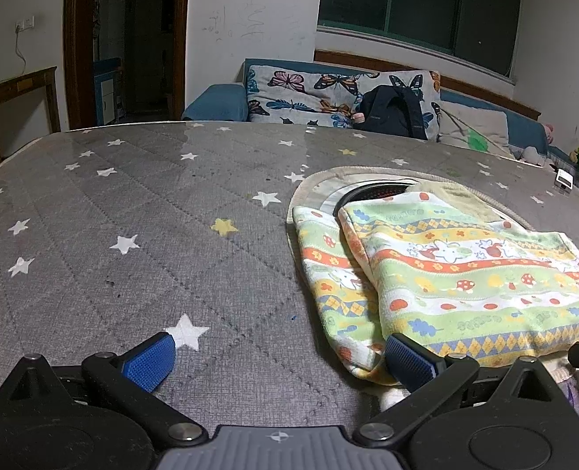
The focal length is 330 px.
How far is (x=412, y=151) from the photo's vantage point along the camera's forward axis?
49.0 cm

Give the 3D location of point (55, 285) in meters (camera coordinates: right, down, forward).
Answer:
(-0.152, 0.030, 0.172)

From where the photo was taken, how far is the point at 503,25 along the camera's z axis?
2.14 m

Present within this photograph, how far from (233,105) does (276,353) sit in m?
1.31

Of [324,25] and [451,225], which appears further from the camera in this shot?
[324,25]

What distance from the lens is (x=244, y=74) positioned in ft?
5.84

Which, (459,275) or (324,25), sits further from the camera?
(324,25)

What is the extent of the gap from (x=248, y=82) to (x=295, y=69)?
27.7 centimetres

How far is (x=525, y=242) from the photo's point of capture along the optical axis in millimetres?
264

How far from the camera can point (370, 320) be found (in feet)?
0.56

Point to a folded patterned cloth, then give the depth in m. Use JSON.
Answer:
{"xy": [447, 282], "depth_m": 0.199}

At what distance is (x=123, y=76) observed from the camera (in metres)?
2.92

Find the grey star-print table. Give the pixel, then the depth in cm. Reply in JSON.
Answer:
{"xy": [124, 221], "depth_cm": 24.1}

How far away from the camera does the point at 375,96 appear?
142.5cm

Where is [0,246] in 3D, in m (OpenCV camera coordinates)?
(-0.243, 0.004, 0.196)

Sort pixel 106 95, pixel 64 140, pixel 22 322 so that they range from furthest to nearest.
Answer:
pixel 106 95 > pixel 64 140 > pixel 22 322

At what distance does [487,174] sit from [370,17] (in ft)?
8.07

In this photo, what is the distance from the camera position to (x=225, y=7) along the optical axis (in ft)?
5.19

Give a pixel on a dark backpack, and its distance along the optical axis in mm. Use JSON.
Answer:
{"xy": [394, 109], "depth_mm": 1457}

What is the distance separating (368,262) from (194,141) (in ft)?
1.04
